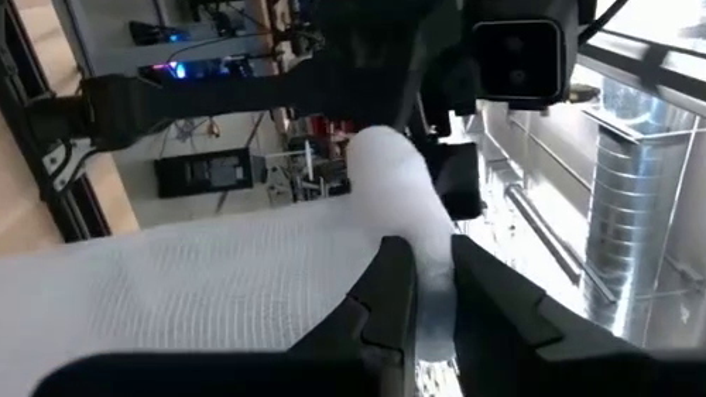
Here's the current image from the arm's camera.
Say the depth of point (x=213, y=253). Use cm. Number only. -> 14.3
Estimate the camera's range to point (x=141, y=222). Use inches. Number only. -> 91.2
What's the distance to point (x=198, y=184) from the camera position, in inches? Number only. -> 99.1
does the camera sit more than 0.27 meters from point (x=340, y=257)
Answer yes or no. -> No
